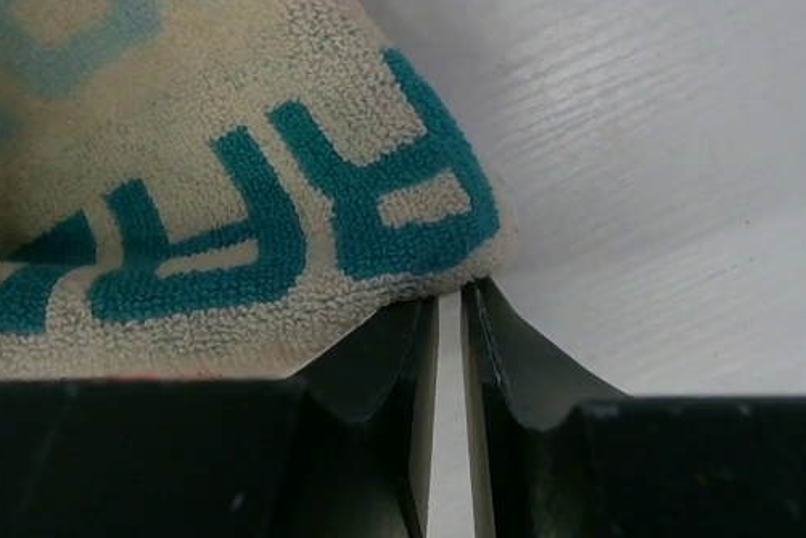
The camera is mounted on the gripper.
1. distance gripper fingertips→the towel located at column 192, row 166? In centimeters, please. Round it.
6cm.
